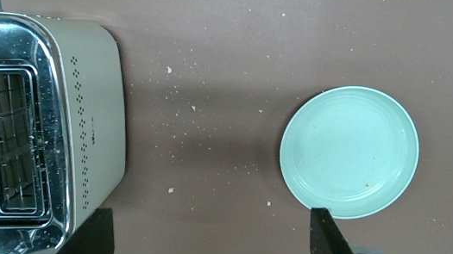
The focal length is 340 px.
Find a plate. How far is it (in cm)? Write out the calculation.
Location: (349, 154)
Edge pixels: (279, 152), (418, 152)
Apparent size = 418 − 279 = 139 px
True size ≈ 19.9 cm
Depth = focal length × true size ÷ apparent size = 340 × 19.9 ÷ 139 = 48.7 cm
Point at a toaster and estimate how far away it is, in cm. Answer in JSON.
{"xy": [44, 76], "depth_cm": 30.4}
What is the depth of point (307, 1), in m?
0.468
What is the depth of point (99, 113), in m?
0.391
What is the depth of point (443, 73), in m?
0.480
